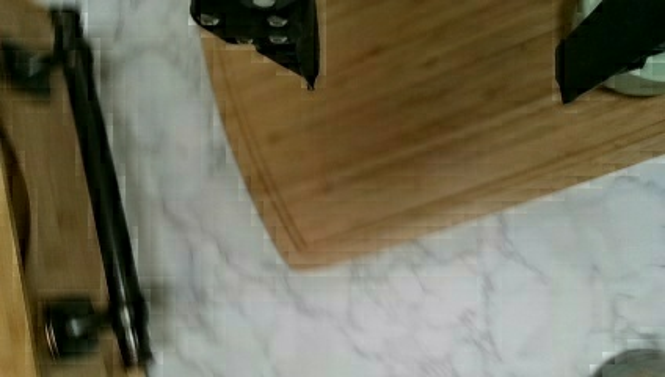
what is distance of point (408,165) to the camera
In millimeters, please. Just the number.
405
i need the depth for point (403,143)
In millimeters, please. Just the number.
407
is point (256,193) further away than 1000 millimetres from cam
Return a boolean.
False
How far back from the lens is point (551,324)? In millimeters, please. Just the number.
389
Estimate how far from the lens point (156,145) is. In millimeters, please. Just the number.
459
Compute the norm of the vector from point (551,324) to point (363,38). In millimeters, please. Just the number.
283
